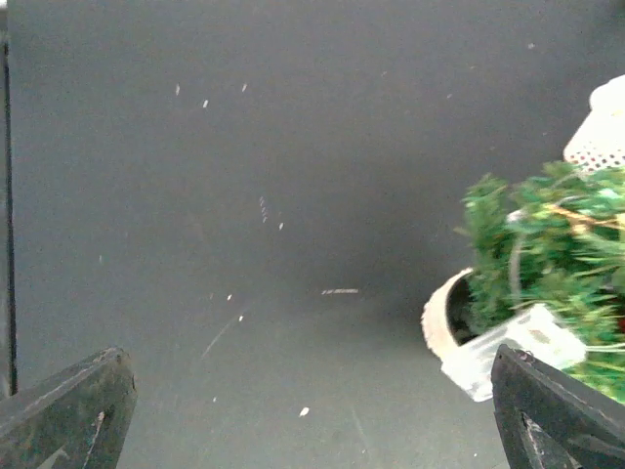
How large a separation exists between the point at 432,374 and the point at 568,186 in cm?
24.8

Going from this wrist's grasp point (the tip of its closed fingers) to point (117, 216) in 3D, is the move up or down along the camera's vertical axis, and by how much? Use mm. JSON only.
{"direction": "up", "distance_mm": 56}

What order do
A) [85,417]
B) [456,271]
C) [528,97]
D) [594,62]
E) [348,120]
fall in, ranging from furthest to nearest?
1. [594,62]
2. [528,97]
3. [348,120]
4. [456,271]
5. [85,417]

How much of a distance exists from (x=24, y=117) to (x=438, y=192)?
1.690ft

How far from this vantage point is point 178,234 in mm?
426

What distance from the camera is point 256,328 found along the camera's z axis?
404mm

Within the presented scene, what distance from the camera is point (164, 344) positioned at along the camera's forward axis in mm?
382

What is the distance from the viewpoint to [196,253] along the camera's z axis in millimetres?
421

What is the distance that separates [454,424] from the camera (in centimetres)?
40.5

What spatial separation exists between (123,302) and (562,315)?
0.379m

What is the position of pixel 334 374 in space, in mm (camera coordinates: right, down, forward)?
(22, 144, 401)

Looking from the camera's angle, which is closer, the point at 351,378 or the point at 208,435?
the point at 208,435

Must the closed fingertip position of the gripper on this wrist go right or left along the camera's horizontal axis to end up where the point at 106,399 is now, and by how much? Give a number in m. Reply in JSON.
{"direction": "left", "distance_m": 0.045}

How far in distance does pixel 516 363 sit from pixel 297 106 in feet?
1.593

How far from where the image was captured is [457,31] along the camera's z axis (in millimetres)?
638

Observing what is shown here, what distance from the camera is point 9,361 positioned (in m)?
0.352

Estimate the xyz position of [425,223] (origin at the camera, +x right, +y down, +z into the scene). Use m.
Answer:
(0.142, -0.018, 0.489)

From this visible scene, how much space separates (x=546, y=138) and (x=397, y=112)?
24.2 cm

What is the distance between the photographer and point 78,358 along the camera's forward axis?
14.35 inches

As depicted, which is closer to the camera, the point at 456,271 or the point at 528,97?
the point at 456,271

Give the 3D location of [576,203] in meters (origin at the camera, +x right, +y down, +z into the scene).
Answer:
(0.172, -0.022, 0.248)

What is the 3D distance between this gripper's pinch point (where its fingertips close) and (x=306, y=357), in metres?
0.321

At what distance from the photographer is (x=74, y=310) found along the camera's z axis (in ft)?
1.241

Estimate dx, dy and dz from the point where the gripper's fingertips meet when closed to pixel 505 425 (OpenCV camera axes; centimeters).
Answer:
(4.4, 1.1, -0.7)

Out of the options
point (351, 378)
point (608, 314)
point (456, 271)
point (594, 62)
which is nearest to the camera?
point (608, 314)

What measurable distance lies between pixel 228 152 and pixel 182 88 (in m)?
0.113

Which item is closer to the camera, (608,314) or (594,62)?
(608,314)
